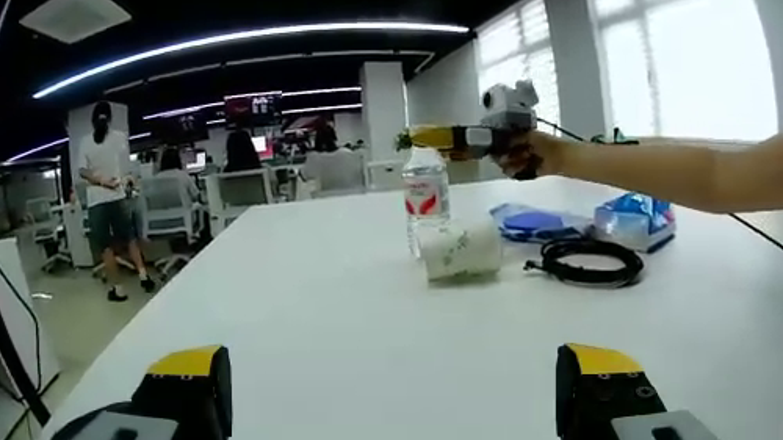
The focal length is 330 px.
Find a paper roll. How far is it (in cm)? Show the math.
Position in the image: (458, 248)
Endpoints: (421, 252), (502, 244)
Apparent size = √((502 − 421)² + (252 − 244)²) = 81 px
Real size ≈ 9.0 cm
Depth = focal length × real size ÷ apparent size = 330 × 9.0 ÷ 81 = 36.7 cm
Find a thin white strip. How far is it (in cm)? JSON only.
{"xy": [387, 25], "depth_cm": 450.5}
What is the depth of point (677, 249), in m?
0.35
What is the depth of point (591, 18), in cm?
275.8
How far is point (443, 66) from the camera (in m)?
5.92
